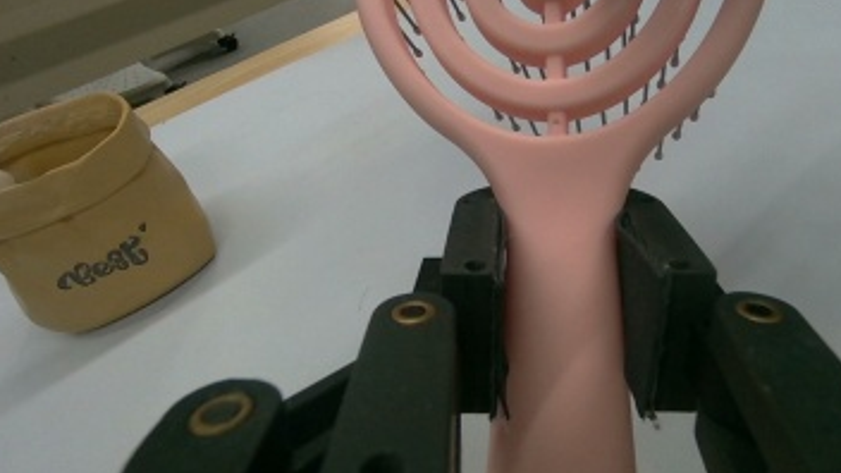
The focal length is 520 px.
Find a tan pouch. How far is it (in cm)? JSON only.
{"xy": [103, 240], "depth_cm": 21.2}
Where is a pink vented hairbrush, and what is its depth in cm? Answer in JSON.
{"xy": [553, 53], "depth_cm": 8.0}
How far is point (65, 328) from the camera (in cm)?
22.6
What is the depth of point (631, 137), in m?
0.081
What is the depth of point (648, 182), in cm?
24.9
